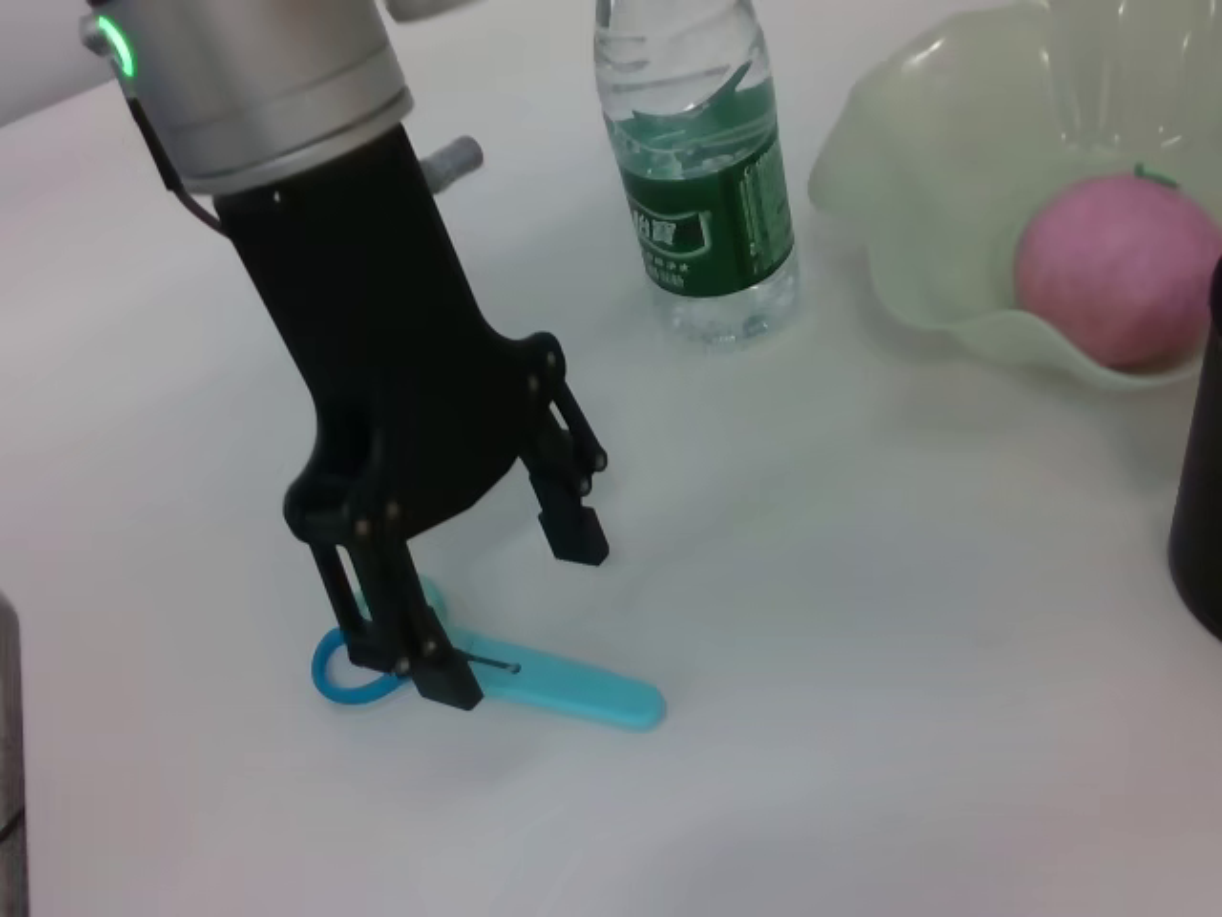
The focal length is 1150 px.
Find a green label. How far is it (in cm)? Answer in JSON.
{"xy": [715, 234], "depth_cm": 41.1}
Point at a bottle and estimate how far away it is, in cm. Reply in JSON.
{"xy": [680, 65], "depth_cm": 37.3}
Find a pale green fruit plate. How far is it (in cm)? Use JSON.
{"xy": [1024, 100], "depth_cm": 47.2}
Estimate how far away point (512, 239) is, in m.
0.536
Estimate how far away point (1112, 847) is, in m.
0.299
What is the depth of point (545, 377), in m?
0.329
